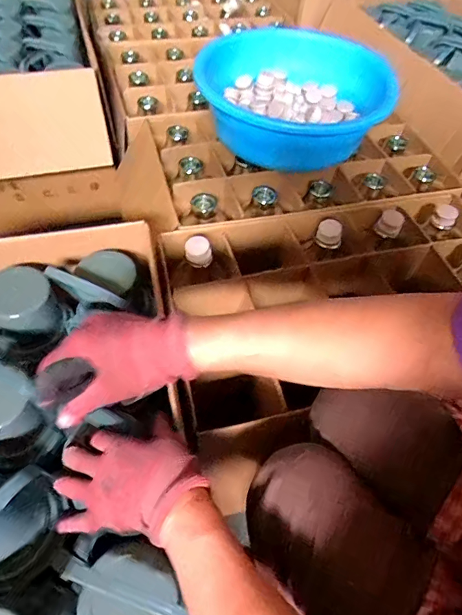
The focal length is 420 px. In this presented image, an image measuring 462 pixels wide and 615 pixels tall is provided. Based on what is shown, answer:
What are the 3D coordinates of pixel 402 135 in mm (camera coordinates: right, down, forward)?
(371, -372, 907)

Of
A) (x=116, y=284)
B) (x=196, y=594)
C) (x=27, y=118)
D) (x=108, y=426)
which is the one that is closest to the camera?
(x=196, y=594)

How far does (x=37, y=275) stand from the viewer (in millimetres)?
597

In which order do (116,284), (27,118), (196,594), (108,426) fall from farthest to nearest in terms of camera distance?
1. (27,118)
2. (116,284)
3. (108,426)
4. (196,594)

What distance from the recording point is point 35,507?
46.2 centimetres

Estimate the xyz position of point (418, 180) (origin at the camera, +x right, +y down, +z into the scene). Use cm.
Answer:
(38.4, -26.0, 85.6)

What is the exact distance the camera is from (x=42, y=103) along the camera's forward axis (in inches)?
33.76

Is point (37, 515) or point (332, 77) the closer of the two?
point (37, 515)

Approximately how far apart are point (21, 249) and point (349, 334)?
512mm

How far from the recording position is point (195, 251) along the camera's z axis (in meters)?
0.670

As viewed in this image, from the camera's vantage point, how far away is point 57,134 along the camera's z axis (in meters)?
0.884

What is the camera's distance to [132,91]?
3.222 feet

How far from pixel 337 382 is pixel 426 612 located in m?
0.199

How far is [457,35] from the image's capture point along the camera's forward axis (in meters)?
1.062

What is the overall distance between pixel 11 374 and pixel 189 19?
1.173 metres

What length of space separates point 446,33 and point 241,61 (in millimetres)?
534

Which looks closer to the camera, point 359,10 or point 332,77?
point 332,77

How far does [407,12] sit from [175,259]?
98.4 centimetres

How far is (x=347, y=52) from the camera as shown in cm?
84.3

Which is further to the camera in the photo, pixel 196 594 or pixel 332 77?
pixel 332 77

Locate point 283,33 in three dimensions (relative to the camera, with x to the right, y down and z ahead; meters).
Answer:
(0.113, -0.588, 0.898)

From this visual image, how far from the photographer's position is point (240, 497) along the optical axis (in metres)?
0.588

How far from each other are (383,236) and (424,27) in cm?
73.8
